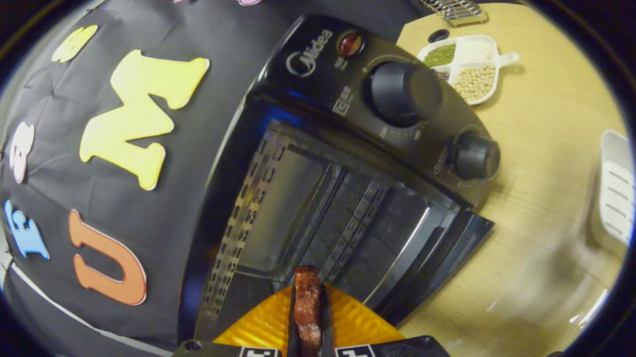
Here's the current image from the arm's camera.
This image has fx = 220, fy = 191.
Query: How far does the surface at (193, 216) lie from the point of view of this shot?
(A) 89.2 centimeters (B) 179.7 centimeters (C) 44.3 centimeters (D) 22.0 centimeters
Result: (C)
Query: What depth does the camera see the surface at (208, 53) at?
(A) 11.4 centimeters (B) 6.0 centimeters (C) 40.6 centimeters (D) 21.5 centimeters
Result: (C)
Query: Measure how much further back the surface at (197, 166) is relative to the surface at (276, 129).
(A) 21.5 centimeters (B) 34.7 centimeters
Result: (B)
